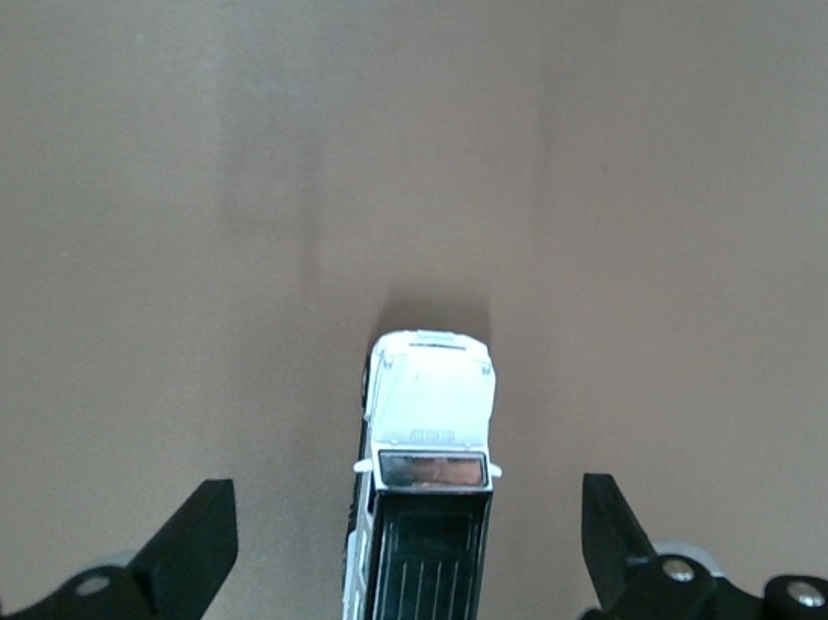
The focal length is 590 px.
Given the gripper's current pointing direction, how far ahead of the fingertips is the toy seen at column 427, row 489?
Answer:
45 millimeters.
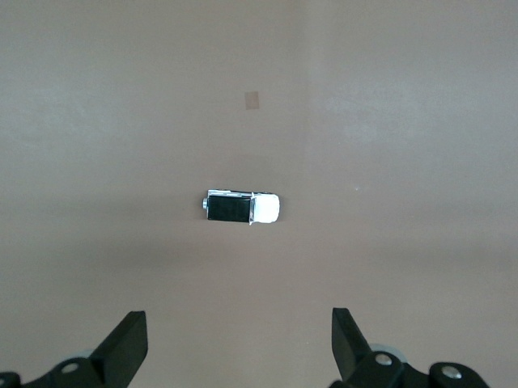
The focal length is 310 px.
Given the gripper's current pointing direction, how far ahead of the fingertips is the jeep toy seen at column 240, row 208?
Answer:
361 millimeters.
